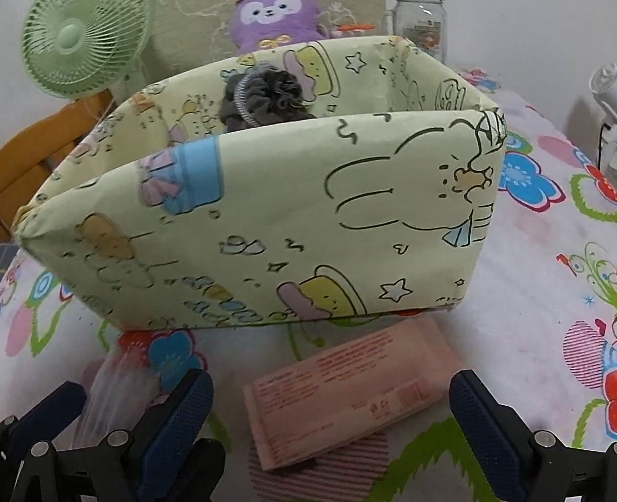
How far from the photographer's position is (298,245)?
0.103 m

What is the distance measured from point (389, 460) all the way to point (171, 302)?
114 millimetres

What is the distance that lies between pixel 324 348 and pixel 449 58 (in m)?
0.584

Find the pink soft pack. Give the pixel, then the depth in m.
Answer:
(348, 391), 0.110 m

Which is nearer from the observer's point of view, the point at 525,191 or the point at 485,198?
the point at 485,198

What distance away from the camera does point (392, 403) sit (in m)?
0.105

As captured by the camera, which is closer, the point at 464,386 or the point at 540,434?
the point at 540,434

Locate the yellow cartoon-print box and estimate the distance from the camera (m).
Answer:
[282, 224], 0.096 m

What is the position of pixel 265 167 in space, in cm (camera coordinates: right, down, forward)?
(-1.1, -2.2, 8.0)

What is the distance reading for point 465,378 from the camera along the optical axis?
0.092 metres

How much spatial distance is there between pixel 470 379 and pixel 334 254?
0.214 ft

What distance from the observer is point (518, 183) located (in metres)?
0.195

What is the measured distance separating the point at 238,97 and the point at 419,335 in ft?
0.505

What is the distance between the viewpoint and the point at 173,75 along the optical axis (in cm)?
50.5

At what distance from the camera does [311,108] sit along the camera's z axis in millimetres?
205

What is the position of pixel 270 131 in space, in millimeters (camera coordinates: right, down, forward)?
(-10, -31, 76)

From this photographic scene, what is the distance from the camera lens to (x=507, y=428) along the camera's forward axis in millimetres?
63

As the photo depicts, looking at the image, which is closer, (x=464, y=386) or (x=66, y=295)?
(x=464, y=386)

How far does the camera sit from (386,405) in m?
0.105
